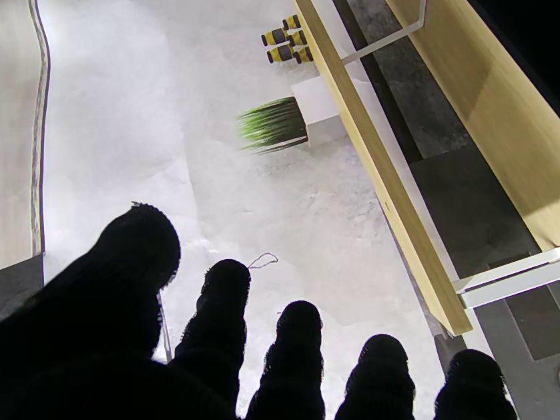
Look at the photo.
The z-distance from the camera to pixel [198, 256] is 56.2 centimetres.
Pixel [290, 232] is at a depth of 55.4 centimetres.
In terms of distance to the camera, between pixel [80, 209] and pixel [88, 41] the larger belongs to pixel [88, 41].
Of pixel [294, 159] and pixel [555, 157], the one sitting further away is pixel [294, 159].
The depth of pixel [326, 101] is 60.6 centimetres.
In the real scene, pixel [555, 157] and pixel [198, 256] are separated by 44.4 centimetres, point to point.
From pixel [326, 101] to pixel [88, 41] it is 52.4 centimetres.
